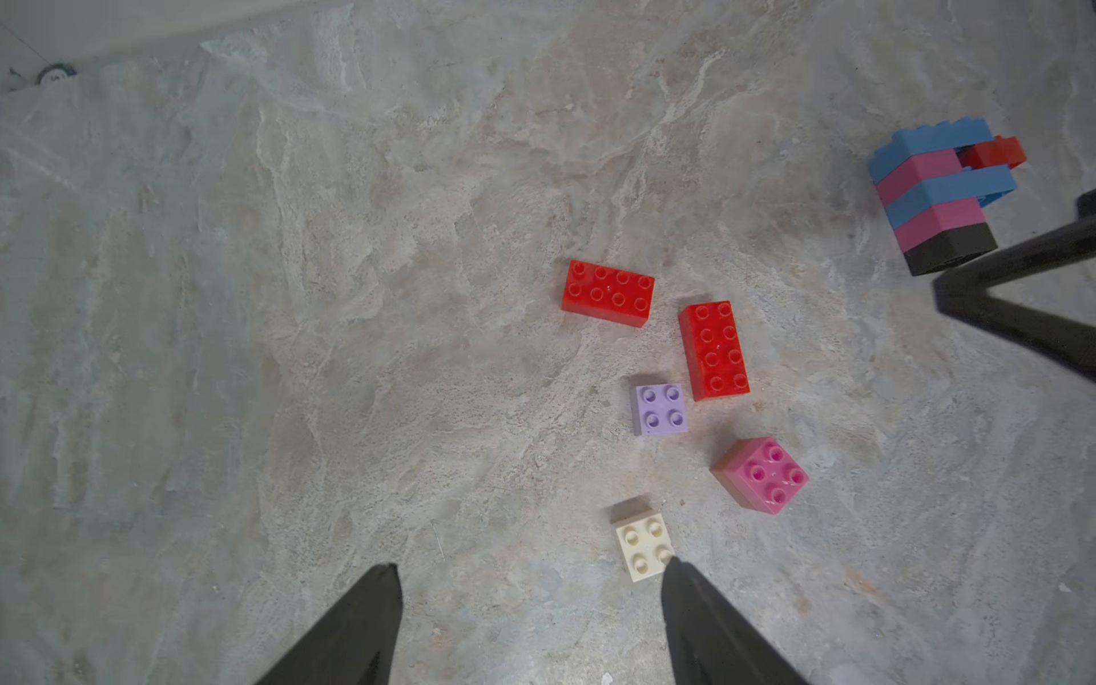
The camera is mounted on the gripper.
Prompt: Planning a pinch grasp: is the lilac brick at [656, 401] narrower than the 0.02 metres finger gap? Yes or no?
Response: No.

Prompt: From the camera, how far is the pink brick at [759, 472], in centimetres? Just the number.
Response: 23.3

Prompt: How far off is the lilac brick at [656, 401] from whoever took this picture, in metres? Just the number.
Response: 0.255

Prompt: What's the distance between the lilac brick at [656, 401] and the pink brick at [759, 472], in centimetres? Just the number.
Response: 7.1

